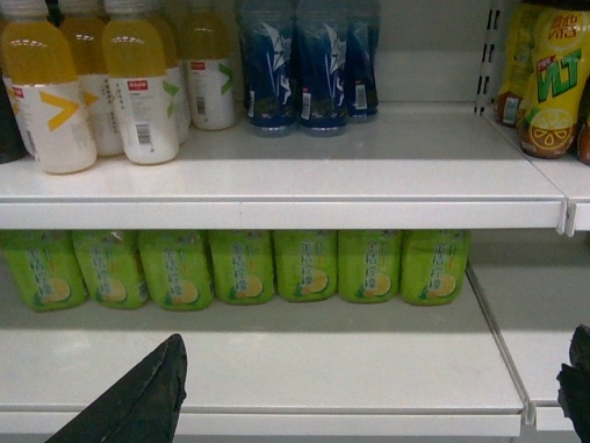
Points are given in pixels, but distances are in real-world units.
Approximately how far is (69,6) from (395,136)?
1.379 ft

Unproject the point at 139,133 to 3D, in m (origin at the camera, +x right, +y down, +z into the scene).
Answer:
(-0.177, -0.101, 0.552)

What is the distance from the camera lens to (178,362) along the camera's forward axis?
0.095 meters

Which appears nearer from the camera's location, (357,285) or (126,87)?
(126,87)

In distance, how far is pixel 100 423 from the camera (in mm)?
74

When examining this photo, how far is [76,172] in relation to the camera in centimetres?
56.5

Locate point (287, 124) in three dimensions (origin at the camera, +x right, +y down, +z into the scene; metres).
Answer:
(-0.010, -0.135, 0.662)

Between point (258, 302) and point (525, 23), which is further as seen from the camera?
point (258, 302)

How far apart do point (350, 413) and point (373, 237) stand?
0.241m

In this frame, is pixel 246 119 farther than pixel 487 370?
Yes

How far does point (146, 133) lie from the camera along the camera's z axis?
0.553 metres

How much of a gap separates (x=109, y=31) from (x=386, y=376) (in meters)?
0.525

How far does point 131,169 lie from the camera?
56.6 centimetres

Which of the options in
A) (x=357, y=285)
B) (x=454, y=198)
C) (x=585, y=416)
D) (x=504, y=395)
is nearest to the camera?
(x=585, y=416)

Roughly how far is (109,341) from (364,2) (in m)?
0.595

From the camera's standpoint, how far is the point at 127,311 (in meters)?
0.740

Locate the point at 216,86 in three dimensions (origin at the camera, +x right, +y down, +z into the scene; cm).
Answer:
(-10.8, -18.8, 66.7)

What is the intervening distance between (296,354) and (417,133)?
1.183 feet

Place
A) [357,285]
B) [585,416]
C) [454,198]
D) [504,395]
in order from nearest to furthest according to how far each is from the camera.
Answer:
[585,416] → [454,198] → [504,395] → [357,285]

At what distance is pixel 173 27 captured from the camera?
58.9cm

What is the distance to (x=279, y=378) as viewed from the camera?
0.612 m

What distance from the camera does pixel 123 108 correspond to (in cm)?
54.1

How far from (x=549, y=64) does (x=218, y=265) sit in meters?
0.506
